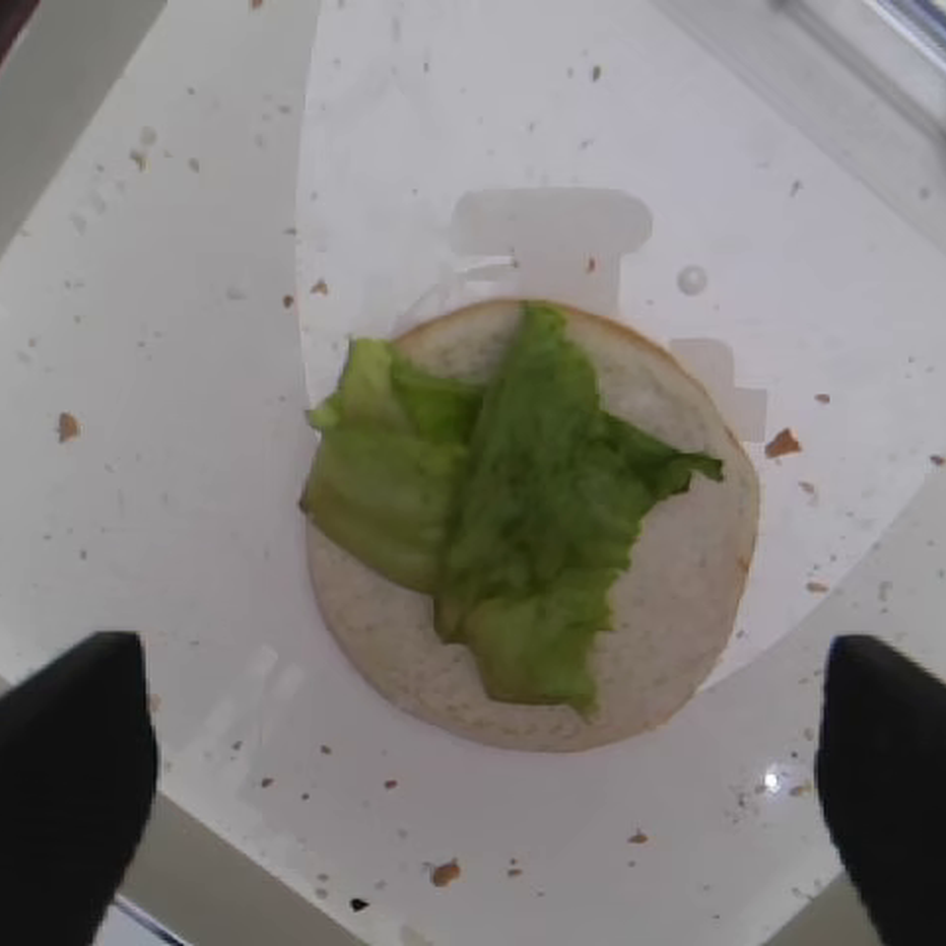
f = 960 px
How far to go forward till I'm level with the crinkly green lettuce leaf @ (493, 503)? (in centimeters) 6.9 centimeters
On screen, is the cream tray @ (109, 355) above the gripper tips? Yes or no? yes
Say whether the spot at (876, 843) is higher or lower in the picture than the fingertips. lower
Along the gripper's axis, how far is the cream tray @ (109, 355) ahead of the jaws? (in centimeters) 10.4 centimeters
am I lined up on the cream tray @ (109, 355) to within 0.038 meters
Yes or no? no
